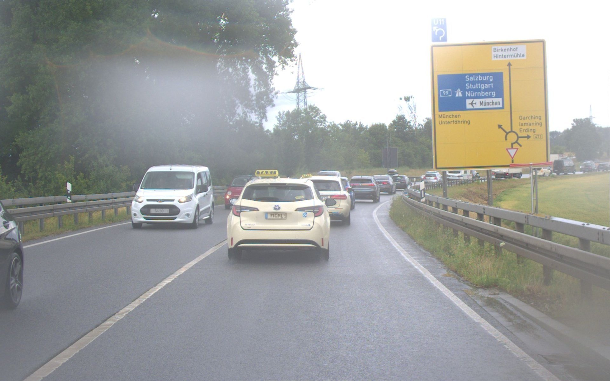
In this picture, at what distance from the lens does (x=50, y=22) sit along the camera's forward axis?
241ft

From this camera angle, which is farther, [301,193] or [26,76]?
[26,76]

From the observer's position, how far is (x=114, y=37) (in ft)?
225

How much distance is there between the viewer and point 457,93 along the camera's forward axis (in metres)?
38.4

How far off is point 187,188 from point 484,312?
63.8 feet

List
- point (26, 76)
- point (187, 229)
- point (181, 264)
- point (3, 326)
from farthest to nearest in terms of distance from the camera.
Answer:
point (26, 76) → point (187, 229) → point (181, 264) → point (3, 326)

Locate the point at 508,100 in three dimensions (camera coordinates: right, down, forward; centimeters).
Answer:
(723, -301, 3831)

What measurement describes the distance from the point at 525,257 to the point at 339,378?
8.72 metres

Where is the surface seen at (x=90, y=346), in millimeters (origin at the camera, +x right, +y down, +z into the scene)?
(-1859, 1394, 9523)

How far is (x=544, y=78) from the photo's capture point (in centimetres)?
3814

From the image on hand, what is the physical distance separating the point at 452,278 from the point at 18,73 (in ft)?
199

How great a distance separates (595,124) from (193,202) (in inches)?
610

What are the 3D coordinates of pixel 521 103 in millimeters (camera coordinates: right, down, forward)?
(7677, -2896, 38275)

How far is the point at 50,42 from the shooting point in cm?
7114

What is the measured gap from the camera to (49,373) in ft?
27.0

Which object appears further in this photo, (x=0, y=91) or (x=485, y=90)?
(x=0, y=91)

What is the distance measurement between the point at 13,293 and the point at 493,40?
93.6 feet

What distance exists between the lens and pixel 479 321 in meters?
11.4

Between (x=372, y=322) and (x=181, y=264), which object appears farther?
(x=181, y=264)

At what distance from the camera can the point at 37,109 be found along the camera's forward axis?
6959cm

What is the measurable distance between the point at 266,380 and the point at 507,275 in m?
7.57

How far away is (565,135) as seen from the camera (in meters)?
38.0

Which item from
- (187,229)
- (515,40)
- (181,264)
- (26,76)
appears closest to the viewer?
(181,264)
